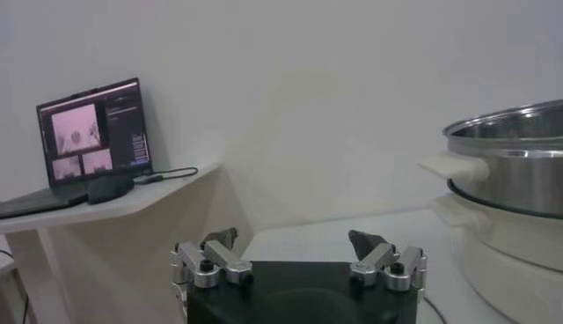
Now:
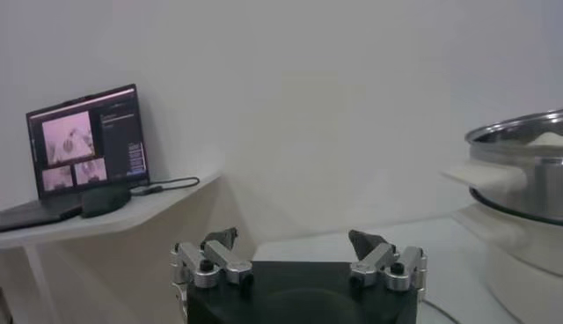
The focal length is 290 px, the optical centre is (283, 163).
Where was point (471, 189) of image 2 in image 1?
[449, 180]
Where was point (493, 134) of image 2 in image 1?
[471, 128]
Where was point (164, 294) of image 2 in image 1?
[167, 278]
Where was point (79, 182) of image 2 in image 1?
[87, 172]
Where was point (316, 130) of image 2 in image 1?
[310, 123]
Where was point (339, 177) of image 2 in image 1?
[333, 168]
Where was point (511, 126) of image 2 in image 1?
[488, 120]
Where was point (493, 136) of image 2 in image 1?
[472, 130]
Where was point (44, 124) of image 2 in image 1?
[53, 116]
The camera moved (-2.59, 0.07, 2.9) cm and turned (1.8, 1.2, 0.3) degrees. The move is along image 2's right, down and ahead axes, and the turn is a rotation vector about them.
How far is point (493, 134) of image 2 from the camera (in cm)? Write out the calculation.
In image 1: (471, 128)
Lens distortion: small
With the camera's turn undone = (471, 128) rotated by (-1.8, -1.2, -0.3) degrees = (462, 137)
Disparity in x = 462 − 493 = -31 px
Pixels from centre = 462 − 283 = 179 px
Depth = (focal length × move right − pixels from centre × move ahead) ÷ disparity = (290 × (-2.59) − 179 × 2.9) ÷ (-31) = (-751.1 − 519.1) ÷ (-31) = -1270.2 ÷ (-31) = 41.0 cm
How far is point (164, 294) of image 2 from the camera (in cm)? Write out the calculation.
In image 1: (167, 278)
Lens distortion: small
With the camera's turn undone = (167, 278) rotated by (-1.8, -1.2, -0.3) degrees = (159, 290)
Disparity in x = 159 − 164 = -5 px, too small to triangulate
Estimated depth ≈ 83.7 cm
